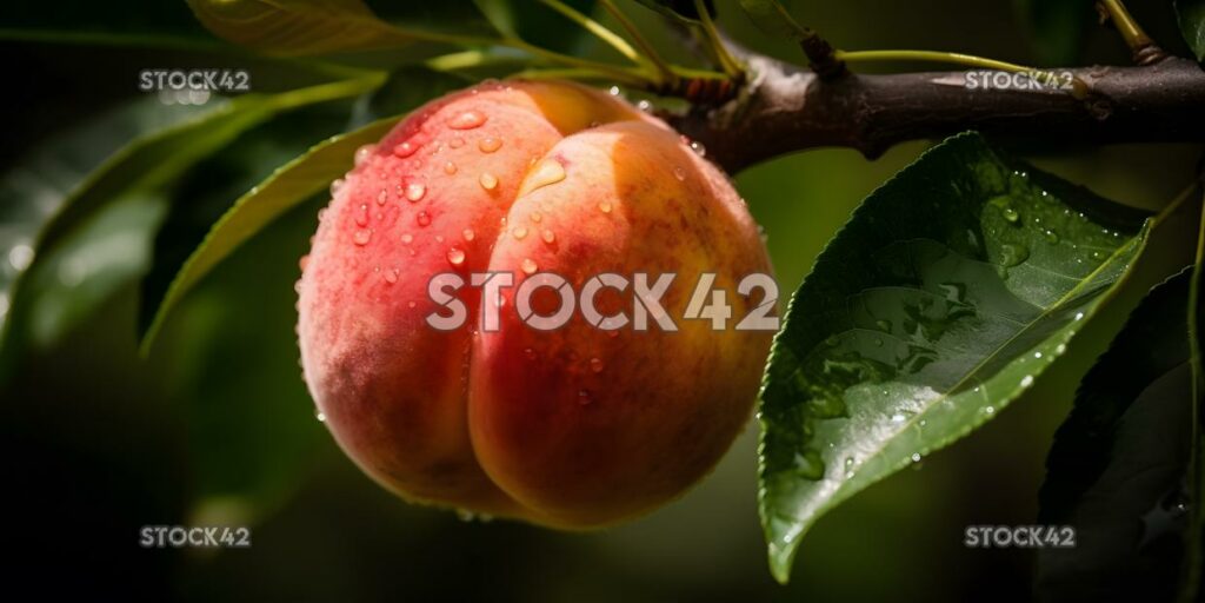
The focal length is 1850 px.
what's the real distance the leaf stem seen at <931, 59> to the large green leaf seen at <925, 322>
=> The Euclidean distance from the leaf stem seen at <931, 59> to the large green leaf seen at <925, 322> measures 2.0 inches.
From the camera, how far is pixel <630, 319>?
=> Along the camera's viewing axis, pixel <630, 319> is 11.0 inches out.
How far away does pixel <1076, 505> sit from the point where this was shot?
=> Pixel <1076, 505> sits 10.5 inches from the camera.
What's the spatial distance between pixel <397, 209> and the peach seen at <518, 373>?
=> A straight line from pixel <397, 209> to the peach seen at <518, 373> would be 1.3 inches long.
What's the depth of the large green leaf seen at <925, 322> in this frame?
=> The camera depth at the large green leaf seen at <925, 322> is 10.6 inches.
